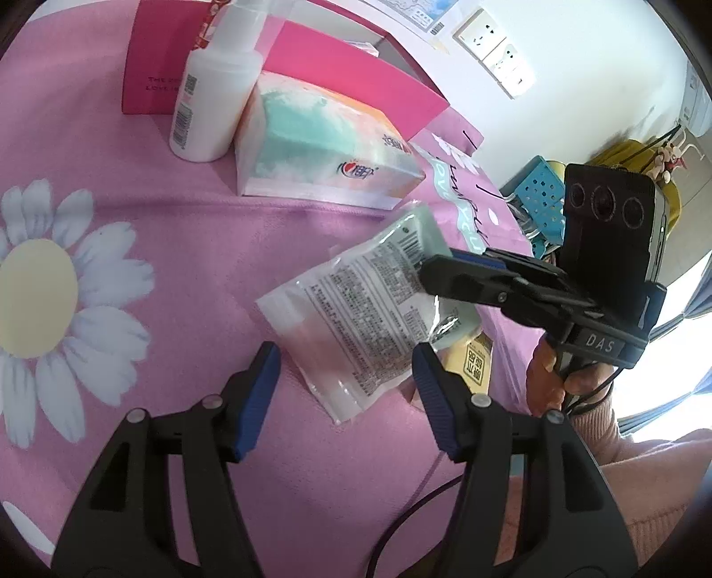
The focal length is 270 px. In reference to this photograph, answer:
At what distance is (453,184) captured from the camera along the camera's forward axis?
35.4cm

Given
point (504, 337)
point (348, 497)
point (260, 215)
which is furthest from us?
point (504, 337)

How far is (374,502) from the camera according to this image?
0.109 metres

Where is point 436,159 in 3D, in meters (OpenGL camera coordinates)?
(0.125, 0.165, -0.335)

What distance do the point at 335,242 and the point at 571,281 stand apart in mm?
165

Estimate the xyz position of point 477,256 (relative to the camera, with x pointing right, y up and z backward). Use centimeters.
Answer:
(7.0, 1.2, -13.2)

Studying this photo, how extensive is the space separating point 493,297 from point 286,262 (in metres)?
0.109

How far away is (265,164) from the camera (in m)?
0.129

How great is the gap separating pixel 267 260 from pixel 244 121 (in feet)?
0.297

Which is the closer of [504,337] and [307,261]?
[307,261]

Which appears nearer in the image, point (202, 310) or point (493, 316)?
point (202, 310)

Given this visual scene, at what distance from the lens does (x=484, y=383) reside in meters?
0.158

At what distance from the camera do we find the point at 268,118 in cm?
11.5

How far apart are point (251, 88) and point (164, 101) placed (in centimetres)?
8.0

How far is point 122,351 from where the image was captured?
8.3cm

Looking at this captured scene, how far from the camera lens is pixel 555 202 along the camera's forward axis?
0.645m

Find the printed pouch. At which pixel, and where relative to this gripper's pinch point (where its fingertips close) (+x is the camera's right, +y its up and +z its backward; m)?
[356, 311], offset (0.005, 0.021, 0.012)

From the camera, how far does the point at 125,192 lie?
106 mm
